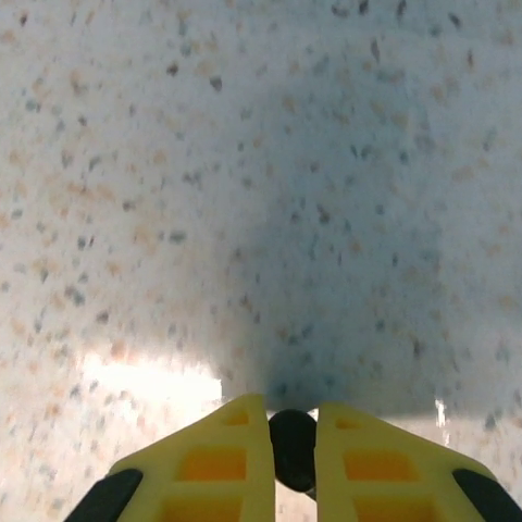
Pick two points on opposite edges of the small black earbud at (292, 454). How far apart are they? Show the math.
Real size ≈ 1.6 cm
Endpoints: (292, 409), (292, 489)
Size in the image = 489 − 409 = 80 px
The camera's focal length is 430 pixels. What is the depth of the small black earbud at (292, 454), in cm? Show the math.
Depth = focal length × real size ÷ size in the image = 430 × 1.6 ÷ 80 = 8.6 cm
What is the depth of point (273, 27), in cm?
7.6
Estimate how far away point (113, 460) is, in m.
0.108
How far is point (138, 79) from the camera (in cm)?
8.0
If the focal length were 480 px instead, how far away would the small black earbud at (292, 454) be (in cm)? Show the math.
Depth = focal length × real size ÷ size in the image = 480 × 1.6 ÷ 80 = 9.6 cm
